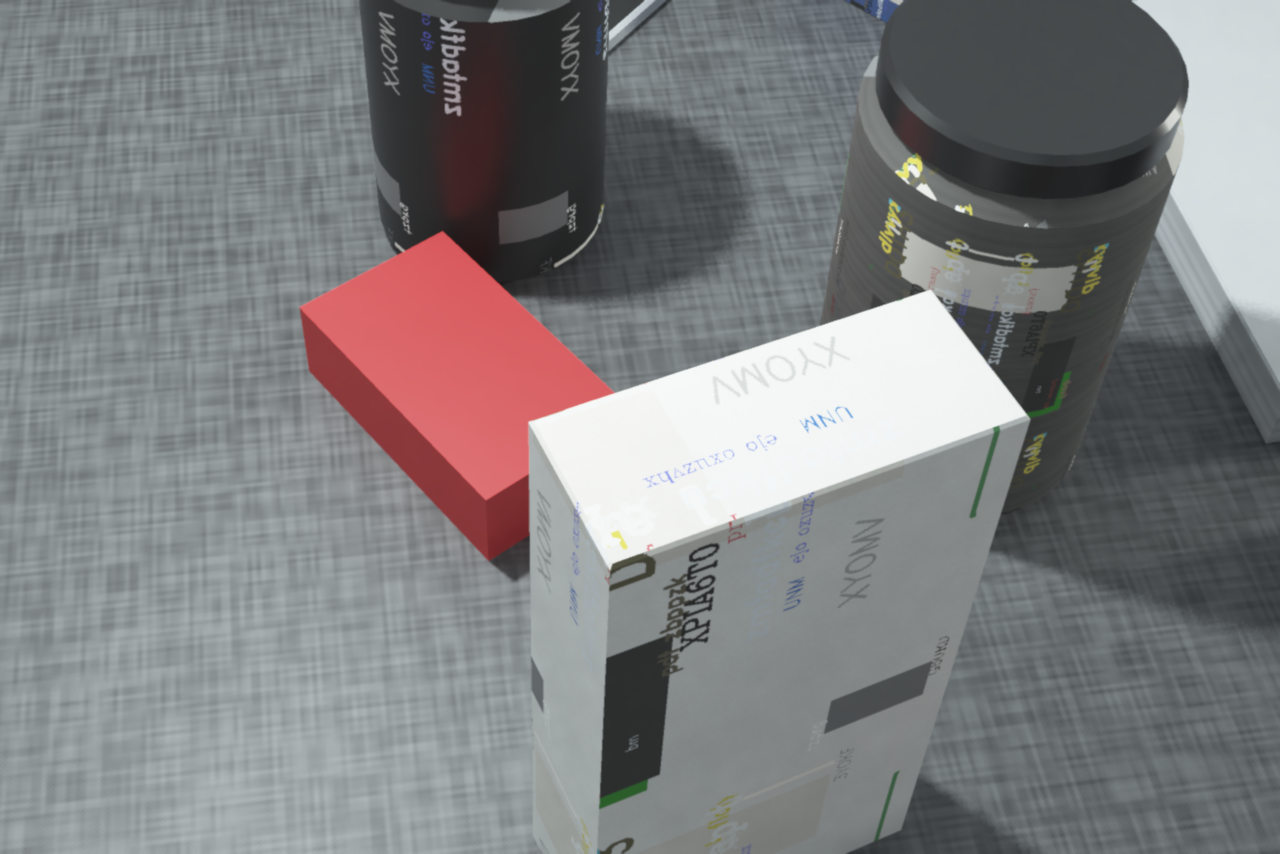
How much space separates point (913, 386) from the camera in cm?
37.5

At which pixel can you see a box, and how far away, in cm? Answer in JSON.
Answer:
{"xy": [760, 587], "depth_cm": 37.4}

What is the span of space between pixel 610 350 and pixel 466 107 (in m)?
0.098

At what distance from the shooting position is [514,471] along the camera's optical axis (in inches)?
21.41

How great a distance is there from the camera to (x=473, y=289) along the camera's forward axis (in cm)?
59.0

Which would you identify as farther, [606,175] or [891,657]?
[606,175]

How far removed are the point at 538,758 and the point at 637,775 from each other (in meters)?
0.056

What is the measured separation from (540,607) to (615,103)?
0.331 metres

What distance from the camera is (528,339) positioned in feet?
1.894

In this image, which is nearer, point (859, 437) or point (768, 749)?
point (859, 437)

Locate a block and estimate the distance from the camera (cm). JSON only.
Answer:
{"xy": [446, 381], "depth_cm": 56.5}

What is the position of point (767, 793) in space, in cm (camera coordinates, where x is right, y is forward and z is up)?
(3.1, 45.0, -8.9)

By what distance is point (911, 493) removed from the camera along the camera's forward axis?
37.2 centimetres

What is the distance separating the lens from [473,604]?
1.804 feet

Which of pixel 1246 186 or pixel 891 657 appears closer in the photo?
pixel 891 657

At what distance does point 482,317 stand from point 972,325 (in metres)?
0.161

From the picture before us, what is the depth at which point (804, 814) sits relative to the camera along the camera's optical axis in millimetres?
470

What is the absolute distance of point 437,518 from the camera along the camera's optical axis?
570 mm

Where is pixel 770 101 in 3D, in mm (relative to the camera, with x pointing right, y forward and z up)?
(49, 700, 123)
